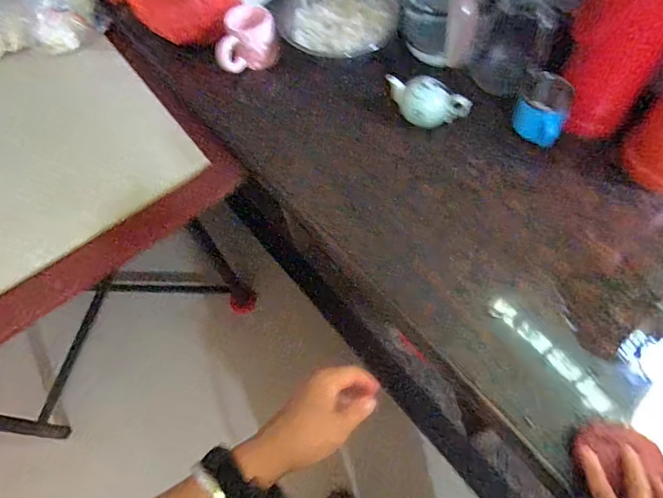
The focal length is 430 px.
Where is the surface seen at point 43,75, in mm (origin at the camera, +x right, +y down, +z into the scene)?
(-698, -421, 1066)

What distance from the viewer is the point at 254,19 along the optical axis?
32.37 inches

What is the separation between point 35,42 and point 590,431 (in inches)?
50.34

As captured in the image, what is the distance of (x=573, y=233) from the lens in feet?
2.087

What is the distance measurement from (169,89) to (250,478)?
88.0cm

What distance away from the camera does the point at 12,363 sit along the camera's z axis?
132.0cm

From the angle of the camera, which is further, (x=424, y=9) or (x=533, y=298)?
(x=424, y=9)

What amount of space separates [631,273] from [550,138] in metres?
0.235

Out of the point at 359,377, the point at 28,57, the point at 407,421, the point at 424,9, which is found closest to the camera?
the point at 359,377

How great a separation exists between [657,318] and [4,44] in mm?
1350

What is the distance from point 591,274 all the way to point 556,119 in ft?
0.815

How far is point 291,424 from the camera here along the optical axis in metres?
0.396

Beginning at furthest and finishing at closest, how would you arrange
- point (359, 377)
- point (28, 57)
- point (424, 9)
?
point (28, 57), point (424, 9), point (359, 377)

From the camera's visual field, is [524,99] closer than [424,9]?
Yes

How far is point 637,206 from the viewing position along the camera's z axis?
657 millimetres

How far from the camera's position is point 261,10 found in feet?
2.687

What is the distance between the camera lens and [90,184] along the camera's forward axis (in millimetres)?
1242

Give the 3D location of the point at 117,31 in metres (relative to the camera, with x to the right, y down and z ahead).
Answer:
(-0.504, -0.514, 1.026)

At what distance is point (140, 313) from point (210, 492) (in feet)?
3.939

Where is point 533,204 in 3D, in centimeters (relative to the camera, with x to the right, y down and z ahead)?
(32.1, -7.1, 67.0)

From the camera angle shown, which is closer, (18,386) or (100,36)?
(100,36)

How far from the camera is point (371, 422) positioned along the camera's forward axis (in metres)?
1.272

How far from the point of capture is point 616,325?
1.900ft
